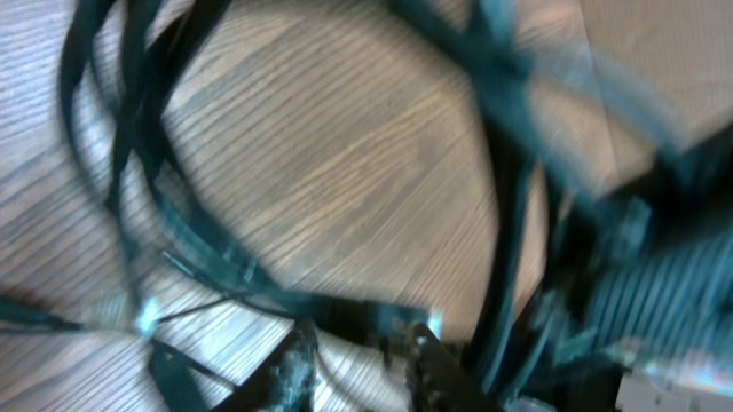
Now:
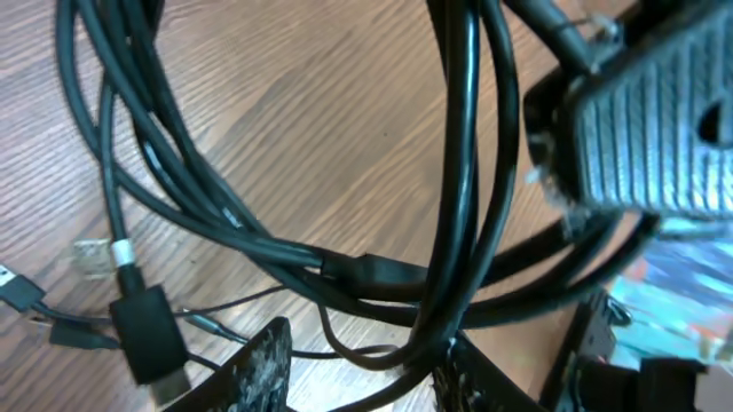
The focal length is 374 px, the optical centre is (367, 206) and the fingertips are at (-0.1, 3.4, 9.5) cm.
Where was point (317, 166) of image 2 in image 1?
[322, 119]
